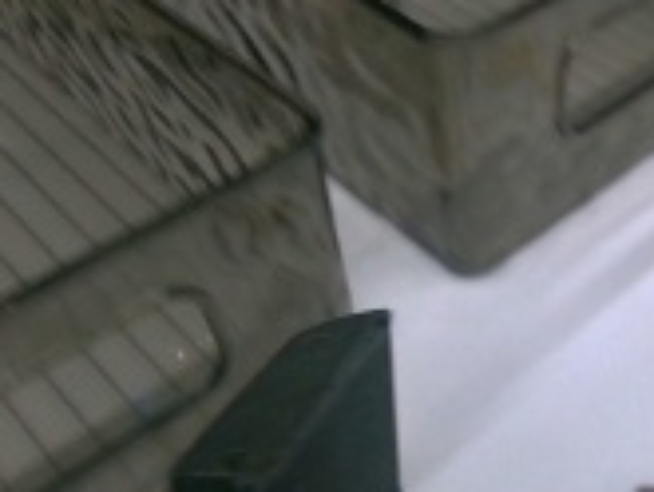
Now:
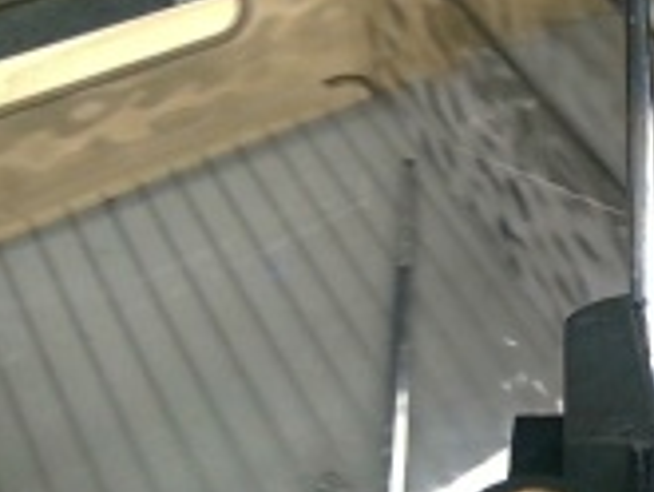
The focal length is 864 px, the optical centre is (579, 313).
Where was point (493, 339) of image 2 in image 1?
[43, 139]
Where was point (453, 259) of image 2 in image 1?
[14, 94]
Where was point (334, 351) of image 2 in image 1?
out of view
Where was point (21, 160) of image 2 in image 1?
out of view
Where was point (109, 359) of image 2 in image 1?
out of view
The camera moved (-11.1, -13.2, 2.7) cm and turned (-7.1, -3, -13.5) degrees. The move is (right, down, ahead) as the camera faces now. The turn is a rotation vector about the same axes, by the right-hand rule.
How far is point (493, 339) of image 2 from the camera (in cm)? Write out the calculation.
Same point in image 1: (43, 139)
Lens distortion: small
Without the rotation = (43, 139) rotated by (7.1, 3, 13.5) degrees = (151, -87)
Parallax in y = -87 - 339 = -426 px
Pixels from centre = -87 - 313 = -400 px
Depth = (focal length * move down - pixels from centre * move ahead) / parallax = (864 * (-13.2) - (-400) * 2.7) / (-426) = (-11404.8 - (-1080)) / (-426) = -10324.8 / (-426) = 24.2 cm
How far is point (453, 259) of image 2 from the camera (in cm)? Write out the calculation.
Same point in image 1: (14, 94)
Lens distortion: small
Without the rotation = (14, 94) rotated by (7.1, 3, 13.5) degrees = (130, -140)
Parallax in y = -140 - 259 = -399 px
Pixels from centre = -140 - 313 = -453 px
Depth = (focal length * move down - pixels from centre * move ahead) / parallax = (864 * (-13.2) - (-453) * 2.7) / (-399) = (-11404.8 - (-1223.1)) / (-399) = -10181.7 / (-399) = 25.5 cm
